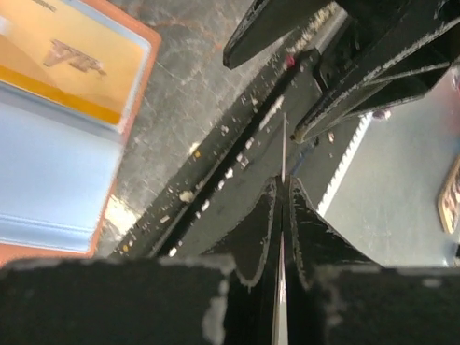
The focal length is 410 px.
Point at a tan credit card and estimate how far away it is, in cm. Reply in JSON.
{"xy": [35, 44], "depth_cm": 21.2}
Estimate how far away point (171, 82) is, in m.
0.285
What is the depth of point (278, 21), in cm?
19.5
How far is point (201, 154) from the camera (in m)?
0.315
